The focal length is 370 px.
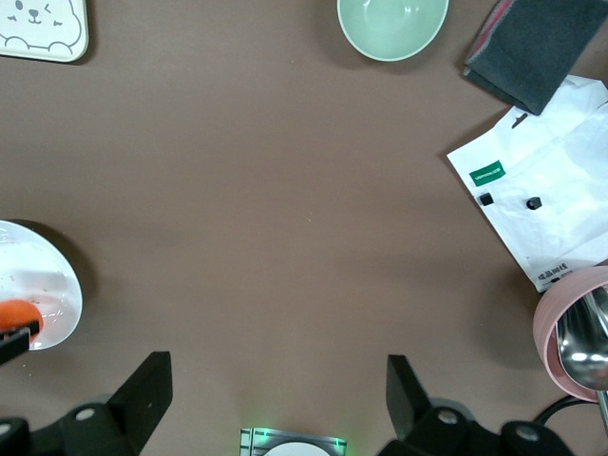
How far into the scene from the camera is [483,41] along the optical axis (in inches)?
17.12

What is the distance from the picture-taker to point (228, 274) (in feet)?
1.870

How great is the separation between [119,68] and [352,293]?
45.4cm

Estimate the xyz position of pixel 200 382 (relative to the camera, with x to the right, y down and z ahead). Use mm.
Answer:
(-185, 268, 641)

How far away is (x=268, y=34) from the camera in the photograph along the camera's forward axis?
0.459 m

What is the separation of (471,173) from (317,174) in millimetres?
208

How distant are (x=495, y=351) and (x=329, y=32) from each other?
0.543 meters

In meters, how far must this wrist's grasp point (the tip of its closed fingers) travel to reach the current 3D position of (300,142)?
0.381

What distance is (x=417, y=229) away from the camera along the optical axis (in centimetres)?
53.2

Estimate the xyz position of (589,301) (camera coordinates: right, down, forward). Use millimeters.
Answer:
(388, 99, 499)

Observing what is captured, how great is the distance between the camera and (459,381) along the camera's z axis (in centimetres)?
61.6

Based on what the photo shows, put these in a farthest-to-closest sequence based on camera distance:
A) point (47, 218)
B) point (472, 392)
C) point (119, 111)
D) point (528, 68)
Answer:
point (472, 392) > point (47, 218) > point (119, 111) > point (528, 68)

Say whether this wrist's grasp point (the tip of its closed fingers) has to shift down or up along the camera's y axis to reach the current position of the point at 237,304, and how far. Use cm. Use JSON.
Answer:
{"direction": "down", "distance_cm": 6.0}

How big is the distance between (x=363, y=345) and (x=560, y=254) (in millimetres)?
322

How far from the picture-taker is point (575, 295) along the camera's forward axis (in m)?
0.461

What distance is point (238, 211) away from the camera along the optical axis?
1.759ft

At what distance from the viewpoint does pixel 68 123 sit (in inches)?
19.91

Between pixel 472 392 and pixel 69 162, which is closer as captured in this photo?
pixel 69 162

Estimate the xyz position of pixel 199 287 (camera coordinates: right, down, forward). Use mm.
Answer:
(-168, 91, 580)

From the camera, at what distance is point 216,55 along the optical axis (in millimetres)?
470

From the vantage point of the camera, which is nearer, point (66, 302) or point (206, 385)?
point (66, 302)

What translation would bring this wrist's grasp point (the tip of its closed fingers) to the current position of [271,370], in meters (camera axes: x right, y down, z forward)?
(-0.049, 0.182, 0.462)

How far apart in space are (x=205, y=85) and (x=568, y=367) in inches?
24.59

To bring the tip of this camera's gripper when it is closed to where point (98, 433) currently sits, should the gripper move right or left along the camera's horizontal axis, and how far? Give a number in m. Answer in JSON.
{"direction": "left", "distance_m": 0.045}

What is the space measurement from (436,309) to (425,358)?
94mm

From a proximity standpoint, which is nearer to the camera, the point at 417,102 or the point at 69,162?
the point at 417,102

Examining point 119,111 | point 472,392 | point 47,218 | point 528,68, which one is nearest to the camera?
point 528,68
